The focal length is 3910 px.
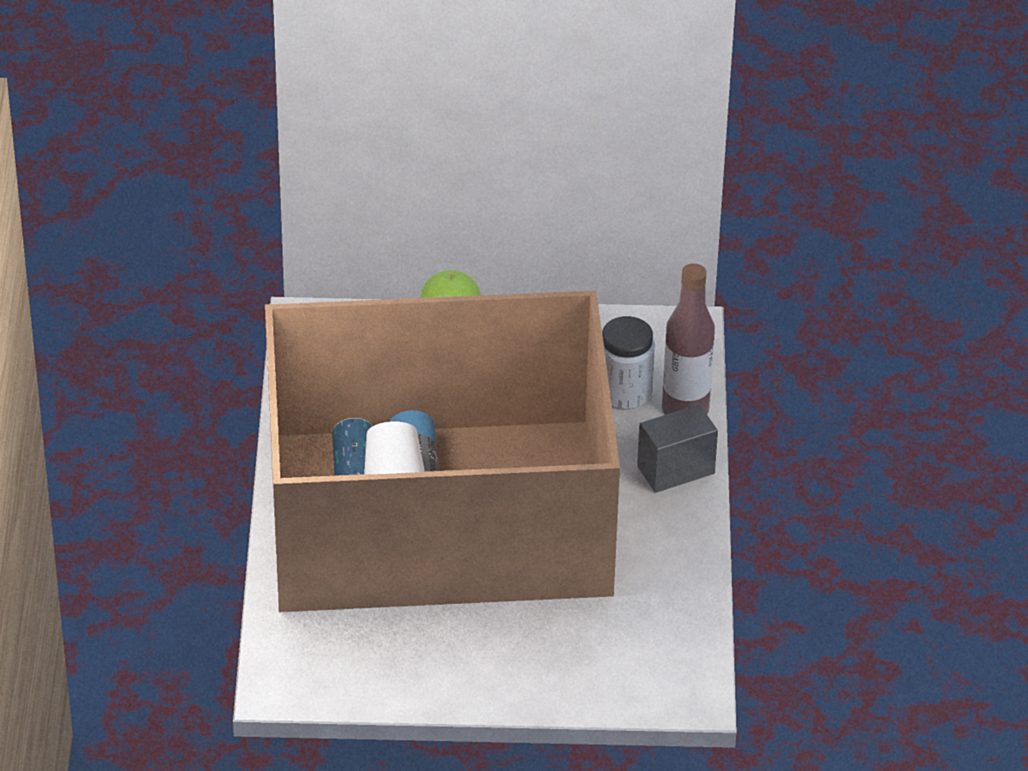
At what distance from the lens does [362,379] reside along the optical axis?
15.716ft

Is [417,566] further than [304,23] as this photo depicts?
No

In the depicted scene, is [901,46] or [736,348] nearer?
[736,348]

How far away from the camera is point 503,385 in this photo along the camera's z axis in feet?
15.797

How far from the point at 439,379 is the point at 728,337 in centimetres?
154.3

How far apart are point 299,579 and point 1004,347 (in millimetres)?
1987

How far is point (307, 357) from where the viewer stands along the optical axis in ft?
15.605

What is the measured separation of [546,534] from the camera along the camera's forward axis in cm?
458.2

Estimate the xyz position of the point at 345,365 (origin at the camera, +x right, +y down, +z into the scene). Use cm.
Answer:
(-20.5, -2.5, 477.1)

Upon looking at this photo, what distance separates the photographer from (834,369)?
20.439 feet

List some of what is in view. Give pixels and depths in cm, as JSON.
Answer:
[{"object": "bottle", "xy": [689, 346], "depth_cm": 478.3}]

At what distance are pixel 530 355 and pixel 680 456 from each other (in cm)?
22.1

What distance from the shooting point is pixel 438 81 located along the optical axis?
5.195 meters

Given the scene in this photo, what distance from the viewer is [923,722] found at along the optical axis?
18.724 feet

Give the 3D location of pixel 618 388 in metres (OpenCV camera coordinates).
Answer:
(0.131, 0.004, 4.863)

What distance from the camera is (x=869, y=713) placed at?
571.8 cm

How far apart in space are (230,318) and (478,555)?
1773 millimetres

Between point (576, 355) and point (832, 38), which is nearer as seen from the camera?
point (576, 355)
